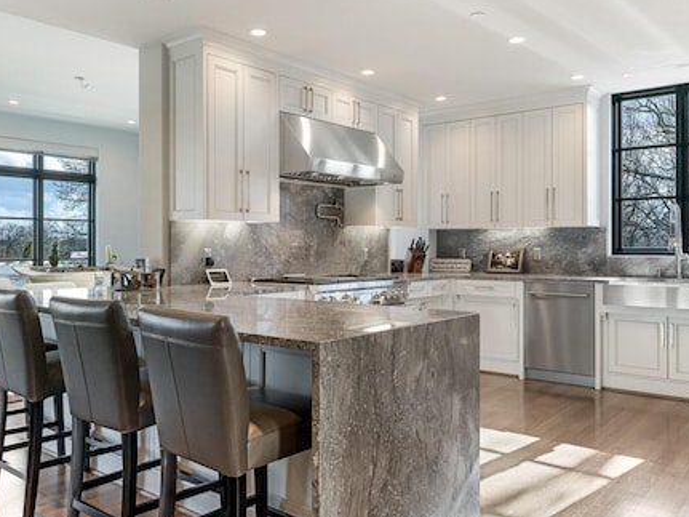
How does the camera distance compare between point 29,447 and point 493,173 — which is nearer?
point 29,447

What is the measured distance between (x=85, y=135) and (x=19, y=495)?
6.61 meters

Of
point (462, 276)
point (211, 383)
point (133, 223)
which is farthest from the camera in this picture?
point (133, 223)

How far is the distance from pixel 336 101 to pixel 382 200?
3.53 feet

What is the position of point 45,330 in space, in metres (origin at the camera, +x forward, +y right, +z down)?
(3.42, -1.65, 0.40)

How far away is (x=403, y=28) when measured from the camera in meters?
4.04

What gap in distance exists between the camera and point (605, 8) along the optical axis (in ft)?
13.3

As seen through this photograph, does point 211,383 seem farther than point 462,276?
No

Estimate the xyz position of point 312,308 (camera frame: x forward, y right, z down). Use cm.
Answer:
(282, -15, 22)

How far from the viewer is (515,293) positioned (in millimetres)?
5776

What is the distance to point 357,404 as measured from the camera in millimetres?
1973

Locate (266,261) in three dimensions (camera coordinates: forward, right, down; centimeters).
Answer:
(506, -63, 2)

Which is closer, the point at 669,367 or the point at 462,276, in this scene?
the point at 669,367

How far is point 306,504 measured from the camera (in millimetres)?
2395

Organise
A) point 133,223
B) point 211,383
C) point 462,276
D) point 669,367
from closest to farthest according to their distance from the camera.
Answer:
1. point 211,383
2. point 669,367
3. point 462,276
4. point 133,223

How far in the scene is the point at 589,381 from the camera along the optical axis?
5436 mm

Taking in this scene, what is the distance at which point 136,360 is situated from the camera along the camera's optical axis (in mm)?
2183

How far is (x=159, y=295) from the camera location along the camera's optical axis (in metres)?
3.38

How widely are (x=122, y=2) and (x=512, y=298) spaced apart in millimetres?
3986

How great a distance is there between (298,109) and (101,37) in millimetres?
1479

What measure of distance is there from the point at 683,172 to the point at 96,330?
532 centimetres

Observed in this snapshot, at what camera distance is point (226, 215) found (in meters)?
4.22

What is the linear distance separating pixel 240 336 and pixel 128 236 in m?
7.69
